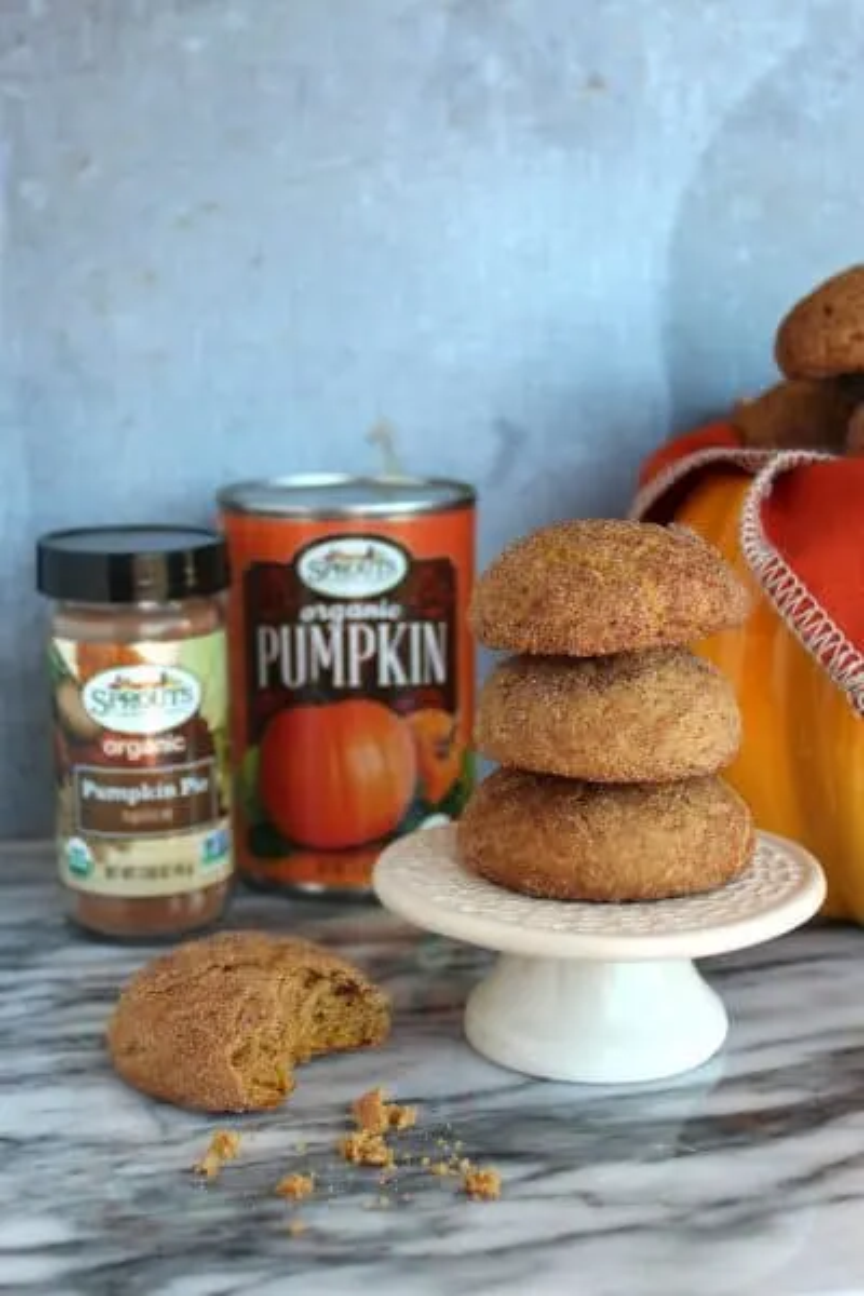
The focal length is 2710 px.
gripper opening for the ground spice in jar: 1.8 inches
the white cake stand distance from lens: 25.6 inches
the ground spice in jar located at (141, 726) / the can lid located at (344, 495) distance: 3.9 inches
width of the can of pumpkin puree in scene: 2.8 inches
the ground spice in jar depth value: 29.4 inches
